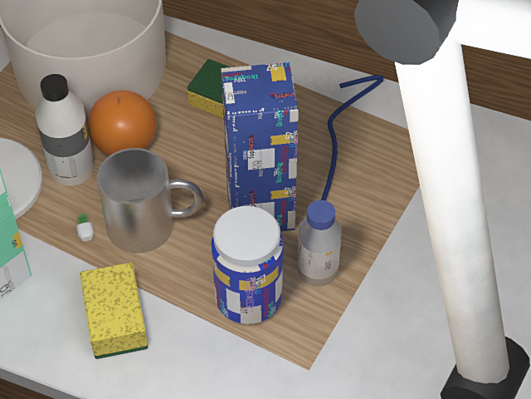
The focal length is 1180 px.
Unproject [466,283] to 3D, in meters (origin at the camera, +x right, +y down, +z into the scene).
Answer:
(0.157, 0.066, 0.920)

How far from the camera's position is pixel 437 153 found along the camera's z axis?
82.1cm

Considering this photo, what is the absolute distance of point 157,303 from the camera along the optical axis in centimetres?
130.7

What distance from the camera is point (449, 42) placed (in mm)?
759

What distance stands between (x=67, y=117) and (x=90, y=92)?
10.9 centimetres

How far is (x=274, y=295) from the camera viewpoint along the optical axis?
49.67 inches

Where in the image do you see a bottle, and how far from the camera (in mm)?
(64, 132), 1329 mm

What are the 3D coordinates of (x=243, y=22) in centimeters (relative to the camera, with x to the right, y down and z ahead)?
(-4.9, -39.4, 262.7)

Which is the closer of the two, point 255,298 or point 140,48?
point 255,298

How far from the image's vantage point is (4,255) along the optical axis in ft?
4.154

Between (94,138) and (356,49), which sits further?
(356,49)

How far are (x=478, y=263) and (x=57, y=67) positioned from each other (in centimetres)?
66.2

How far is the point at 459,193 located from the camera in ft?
2.788

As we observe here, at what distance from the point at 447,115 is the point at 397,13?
100 mm

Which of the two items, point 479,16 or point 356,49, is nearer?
point 479,16

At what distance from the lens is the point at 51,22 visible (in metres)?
1.564

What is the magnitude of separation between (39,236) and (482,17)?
753 mm

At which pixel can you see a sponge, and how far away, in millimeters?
[113,310], 1254 millimeters

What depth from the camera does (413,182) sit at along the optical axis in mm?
1407
